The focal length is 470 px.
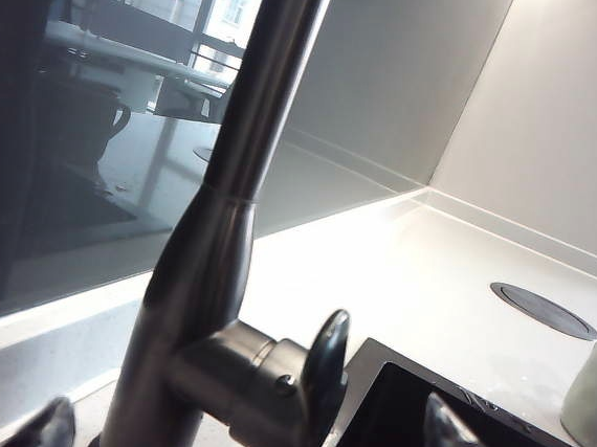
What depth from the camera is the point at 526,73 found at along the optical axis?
1141 mm

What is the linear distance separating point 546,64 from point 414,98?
53.8 cm

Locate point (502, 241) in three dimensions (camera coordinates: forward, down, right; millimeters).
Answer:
(1191, 44, 506)

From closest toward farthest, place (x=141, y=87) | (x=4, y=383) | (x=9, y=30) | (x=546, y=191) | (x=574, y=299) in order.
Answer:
(x=9, y=30) → (x=4, y=383) → (x=141, y=87) → (x=574, y=299) → (x=546, y=191)

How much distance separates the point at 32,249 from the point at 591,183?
3.914 ft

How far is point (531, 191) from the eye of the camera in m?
1.162

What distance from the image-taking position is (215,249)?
18.6 centimetres

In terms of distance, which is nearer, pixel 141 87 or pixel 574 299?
pixel 141 87

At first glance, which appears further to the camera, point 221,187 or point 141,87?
point 141,87

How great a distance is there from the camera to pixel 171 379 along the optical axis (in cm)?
19.2

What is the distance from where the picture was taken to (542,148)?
1143 millimetres

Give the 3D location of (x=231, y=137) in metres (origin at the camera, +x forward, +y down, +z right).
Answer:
(0.180, -0.033, -0.025)

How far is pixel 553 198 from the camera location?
3.750 ft

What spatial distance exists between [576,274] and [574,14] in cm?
59.2

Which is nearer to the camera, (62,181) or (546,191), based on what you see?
(62,181)

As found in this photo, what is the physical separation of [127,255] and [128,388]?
11.5cm

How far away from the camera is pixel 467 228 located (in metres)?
1.197

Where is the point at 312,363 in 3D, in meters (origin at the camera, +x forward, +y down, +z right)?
(0.114, 0.034, 0.003)

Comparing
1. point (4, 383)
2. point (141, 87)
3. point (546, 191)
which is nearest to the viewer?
point (4, 383)

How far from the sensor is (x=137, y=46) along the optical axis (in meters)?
0.237

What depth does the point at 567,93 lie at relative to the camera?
1107 millimetres

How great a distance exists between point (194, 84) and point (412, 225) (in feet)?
2.608

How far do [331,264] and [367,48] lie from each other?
0.860ft
